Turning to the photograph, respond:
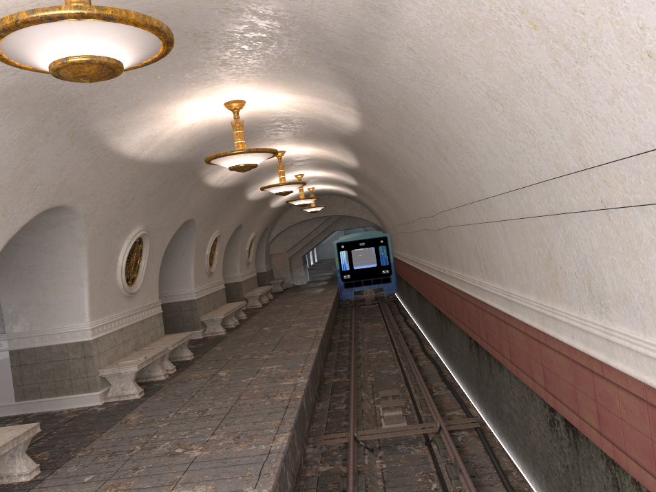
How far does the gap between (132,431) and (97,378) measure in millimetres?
2078

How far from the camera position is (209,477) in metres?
5.52

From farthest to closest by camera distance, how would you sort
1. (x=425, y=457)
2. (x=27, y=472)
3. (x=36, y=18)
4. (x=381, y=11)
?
(x=425, y=457)
(x=27, y=472)
(x=381, y=11)
(x=36, y=18)

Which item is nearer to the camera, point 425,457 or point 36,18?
point 36,18

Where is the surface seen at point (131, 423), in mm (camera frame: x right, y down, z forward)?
(-2495, 2258, 7763)

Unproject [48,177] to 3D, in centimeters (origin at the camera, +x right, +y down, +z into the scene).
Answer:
(-318, -78, 691)

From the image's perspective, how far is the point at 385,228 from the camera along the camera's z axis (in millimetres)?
25627

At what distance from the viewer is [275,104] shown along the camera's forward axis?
8546 millimetres

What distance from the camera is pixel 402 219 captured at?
15.7 m

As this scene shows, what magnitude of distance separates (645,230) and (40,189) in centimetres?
623

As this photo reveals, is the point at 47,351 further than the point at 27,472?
Yes

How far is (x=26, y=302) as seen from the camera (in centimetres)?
912

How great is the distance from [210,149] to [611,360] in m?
8.23

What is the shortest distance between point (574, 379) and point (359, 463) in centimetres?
420

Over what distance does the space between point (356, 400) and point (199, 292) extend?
6080 millimetres

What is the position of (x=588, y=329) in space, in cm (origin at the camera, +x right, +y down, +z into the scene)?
(174, 56, 409)

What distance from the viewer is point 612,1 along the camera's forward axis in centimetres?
224

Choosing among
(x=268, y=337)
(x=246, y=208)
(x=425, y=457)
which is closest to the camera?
(x=425, y=457)

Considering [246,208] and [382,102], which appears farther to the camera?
[246,208]

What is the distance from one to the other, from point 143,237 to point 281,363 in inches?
131

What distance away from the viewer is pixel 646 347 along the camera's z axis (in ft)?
10.8

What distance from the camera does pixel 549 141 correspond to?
11.9ft

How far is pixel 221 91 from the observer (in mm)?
7615
